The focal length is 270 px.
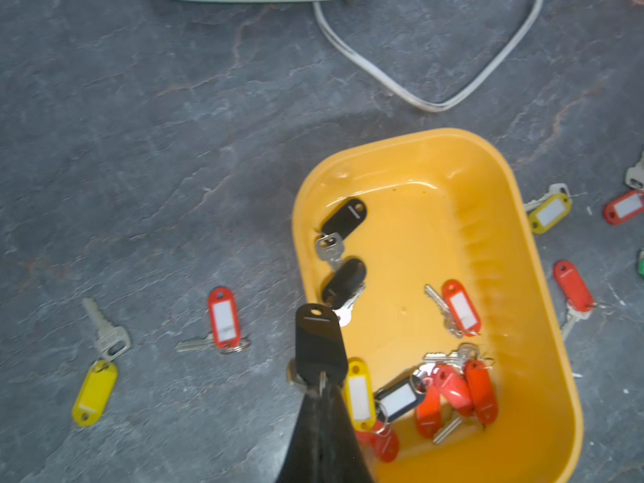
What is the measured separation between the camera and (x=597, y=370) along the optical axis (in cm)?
25.7

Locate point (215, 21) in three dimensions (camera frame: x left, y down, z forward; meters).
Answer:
(0.100, -0.194, 0.256)

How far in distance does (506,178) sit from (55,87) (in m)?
0.381

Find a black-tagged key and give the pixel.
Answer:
(320,342)

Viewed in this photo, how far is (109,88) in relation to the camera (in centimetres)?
24.1

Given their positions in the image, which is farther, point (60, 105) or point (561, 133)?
point (561, 133)

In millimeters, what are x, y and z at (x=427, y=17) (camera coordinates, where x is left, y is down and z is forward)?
(-107, -213, 276)

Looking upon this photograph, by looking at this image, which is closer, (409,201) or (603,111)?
(409,201)

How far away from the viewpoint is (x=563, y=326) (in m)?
0.258

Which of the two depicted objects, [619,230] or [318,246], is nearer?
[318,246]

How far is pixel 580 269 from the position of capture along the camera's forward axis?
265 millimetres

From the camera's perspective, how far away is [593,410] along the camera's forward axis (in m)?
0.253

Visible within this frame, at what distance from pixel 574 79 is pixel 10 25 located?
542mm

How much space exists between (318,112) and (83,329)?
26.8 cm

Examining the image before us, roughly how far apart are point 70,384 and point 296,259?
0.205 meters

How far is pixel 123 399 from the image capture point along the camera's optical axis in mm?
218

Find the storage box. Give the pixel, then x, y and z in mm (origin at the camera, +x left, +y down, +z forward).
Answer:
[522, 258], at (-151, 12, 204)

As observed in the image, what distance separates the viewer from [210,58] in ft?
0.826

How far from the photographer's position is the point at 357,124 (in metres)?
0.259
